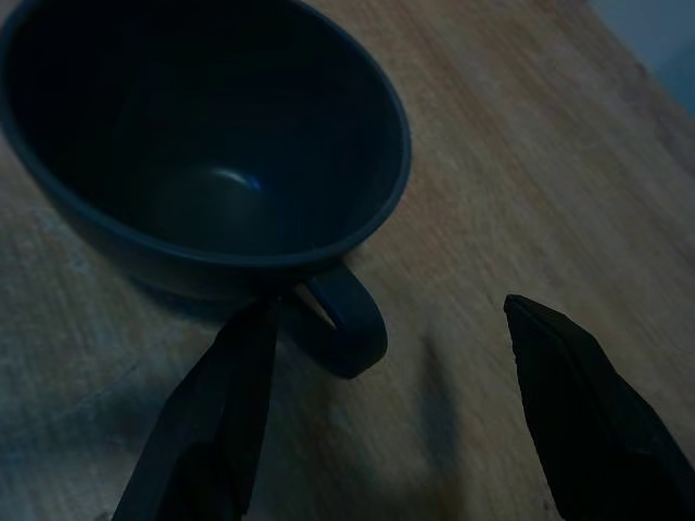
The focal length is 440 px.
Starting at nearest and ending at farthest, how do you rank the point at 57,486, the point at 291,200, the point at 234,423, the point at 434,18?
the point at 234,423 → the point at 57,486 → the point at 291,200 → the point at 434,18

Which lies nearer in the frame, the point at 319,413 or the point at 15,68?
the point at 15,68

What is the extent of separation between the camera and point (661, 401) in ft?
0.65

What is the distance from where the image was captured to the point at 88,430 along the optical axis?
0.12 metres

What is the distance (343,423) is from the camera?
141 millimetres

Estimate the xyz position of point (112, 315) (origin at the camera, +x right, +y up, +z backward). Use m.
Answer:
(-0.071, -0.018, -0.131)

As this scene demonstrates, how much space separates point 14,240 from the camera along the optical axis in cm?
12.9

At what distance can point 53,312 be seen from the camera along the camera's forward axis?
0.413 ft

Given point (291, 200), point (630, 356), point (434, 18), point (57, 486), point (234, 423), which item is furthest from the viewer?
point (434, 18)

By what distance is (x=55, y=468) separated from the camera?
0.361 feet

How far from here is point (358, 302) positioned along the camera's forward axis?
0.359ft

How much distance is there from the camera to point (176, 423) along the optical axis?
67 mm

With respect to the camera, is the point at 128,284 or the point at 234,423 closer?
the point at 234,423

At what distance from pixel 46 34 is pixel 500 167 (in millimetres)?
200

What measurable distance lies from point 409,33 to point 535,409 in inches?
9.38

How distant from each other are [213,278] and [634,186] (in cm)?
28.5

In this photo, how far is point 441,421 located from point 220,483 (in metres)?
0.10

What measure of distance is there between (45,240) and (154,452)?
0.10m

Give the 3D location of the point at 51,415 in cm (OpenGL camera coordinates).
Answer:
(-7.8, -4.2, -11.5)

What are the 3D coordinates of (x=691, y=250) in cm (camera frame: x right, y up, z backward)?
(20.9, 0.3, -26.5)

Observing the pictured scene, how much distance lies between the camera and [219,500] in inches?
2.76

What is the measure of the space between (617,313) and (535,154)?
0.313ft

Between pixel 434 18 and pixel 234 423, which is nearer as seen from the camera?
pixel 234 423
